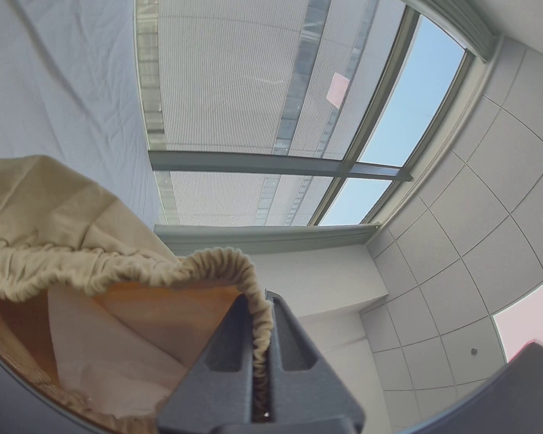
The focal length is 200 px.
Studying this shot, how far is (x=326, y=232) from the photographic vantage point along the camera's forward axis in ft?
7.593

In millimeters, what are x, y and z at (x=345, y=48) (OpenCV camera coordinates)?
(501, -1051, 960)

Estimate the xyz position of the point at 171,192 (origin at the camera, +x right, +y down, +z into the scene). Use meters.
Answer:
(-0.823, -0.190, 1.508)

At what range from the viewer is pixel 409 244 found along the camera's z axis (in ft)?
6.939

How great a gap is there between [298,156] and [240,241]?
40.70 inches

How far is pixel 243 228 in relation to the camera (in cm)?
197.4

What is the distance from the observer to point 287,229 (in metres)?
2.124

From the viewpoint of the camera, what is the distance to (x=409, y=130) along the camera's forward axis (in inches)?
64.53

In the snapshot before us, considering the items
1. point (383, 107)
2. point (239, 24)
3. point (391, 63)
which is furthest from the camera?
point (383, 107)

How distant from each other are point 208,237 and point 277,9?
1.872 meters

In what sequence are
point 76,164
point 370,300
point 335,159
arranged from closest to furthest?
point 76,164, point 335,159, point 370,300

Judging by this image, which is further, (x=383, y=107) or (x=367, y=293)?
(x=367, y=293)

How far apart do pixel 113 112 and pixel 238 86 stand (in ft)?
2.508

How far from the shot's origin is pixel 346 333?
2.576m

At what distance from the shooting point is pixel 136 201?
38.86 inches

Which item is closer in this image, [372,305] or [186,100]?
[186,100]

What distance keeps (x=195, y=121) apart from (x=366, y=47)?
50.44 inches

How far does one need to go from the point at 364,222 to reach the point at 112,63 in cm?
304.9

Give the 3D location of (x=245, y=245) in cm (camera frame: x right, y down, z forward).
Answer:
(-27.4, 31.3, 213.3)

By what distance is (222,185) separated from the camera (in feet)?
5.198

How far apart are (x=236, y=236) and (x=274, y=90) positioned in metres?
1.363

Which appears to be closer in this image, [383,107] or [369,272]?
[383,107]

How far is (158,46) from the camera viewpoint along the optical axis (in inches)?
29.27
